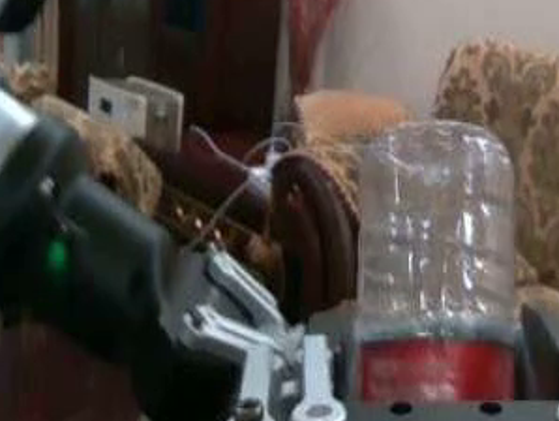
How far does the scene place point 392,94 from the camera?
256.4cm

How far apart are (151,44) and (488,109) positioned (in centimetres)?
186.5

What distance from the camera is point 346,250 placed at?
160.4 centimetres

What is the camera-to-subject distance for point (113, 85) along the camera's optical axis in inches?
110.33

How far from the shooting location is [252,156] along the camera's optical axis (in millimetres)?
2403

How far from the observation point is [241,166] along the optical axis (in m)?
2.199

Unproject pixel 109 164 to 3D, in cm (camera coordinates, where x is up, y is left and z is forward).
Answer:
(8.6, 38.9, 155.1)

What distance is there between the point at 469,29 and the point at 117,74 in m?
1.948

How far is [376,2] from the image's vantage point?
102.07 inches

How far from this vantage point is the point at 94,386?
104.1 centimetres

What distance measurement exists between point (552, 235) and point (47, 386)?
1.332 meters

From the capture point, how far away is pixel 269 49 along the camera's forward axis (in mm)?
3048

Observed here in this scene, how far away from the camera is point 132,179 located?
163.3cm

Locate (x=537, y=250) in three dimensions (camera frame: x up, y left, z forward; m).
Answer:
(-0.095, -0.765, 1.736)

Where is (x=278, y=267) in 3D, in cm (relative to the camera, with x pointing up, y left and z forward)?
(-12.1, -0.6, 182.7)
